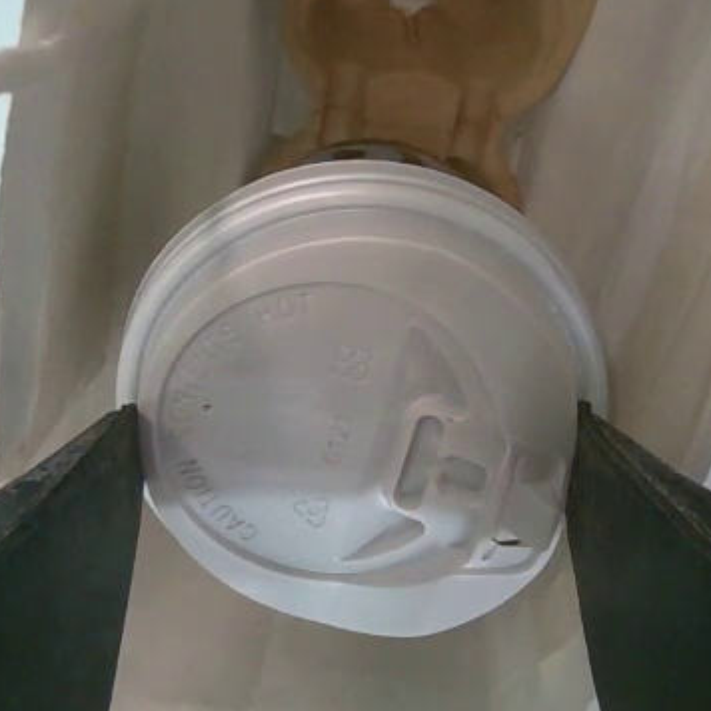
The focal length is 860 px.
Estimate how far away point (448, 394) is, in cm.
14.1
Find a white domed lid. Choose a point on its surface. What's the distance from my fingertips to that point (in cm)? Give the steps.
Where the fingertips would meet: at (355, 427), depth: about 14.9 cm
White domed lid: at (360, 368), depth: about 14.1 cm
Ahead = object depth - fingertip depth = 14.1 - 14.9 = -0.8 cm
Right of the fingertips: about 0.1 cm
Down from the fingertips: about -1.1 cm
Straight-line distance = sqrt(ahead^2 + right^2 + down^2) = sqrt((-0.8)^2 + 0.1^2 + (-1.1)^2) = 1.4 cm
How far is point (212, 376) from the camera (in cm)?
14.2
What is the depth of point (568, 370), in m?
0.139
